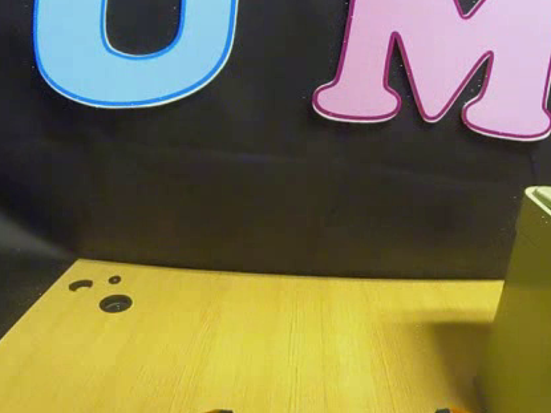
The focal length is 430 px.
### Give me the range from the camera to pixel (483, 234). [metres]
0.61m.

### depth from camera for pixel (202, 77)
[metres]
0.50m.

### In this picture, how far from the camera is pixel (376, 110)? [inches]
20in.

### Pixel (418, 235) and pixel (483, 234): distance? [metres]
0.11m.

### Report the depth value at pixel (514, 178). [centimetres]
55cm.

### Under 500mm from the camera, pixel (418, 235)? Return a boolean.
False

